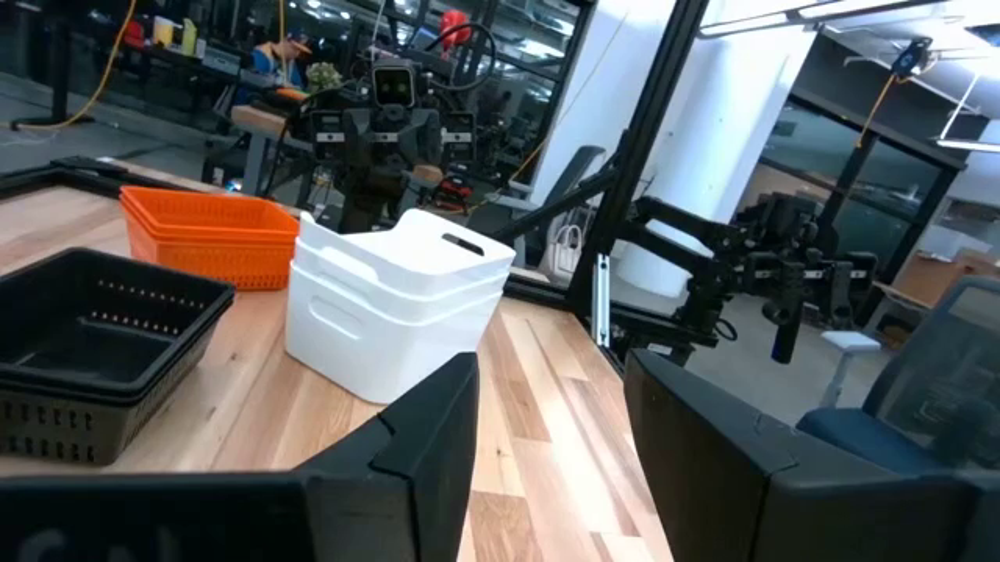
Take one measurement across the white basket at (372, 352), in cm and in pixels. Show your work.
Real size: about 16.1 cm
Opposite edges: (286, 326), (463, 351)
Apparent size = sqrt((463 - 286)^2 + (351 - 326)^2) = 179 px
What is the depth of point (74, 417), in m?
0.256
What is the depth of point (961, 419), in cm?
178.1
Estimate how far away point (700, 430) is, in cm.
7.2
